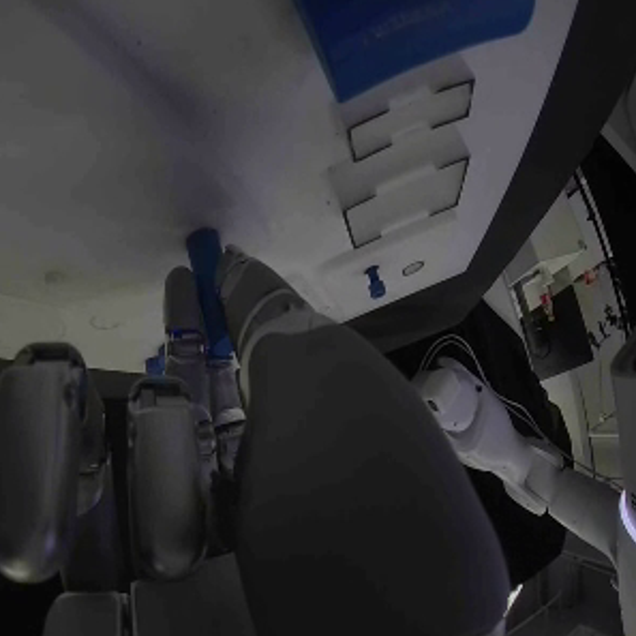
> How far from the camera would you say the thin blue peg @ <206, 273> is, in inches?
4.8 inches
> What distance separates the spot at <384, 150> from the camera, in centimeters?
11.7 centimeters
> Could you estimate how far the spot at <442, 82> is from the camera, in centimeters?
9.9 centimeters
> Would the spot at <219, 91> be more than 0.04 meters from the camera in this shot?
Yes
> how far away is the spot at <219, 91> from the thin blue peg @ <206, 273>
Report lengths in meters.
0.062 meters
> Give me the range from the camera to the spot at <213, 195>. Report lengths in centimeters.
11.1 centimeters
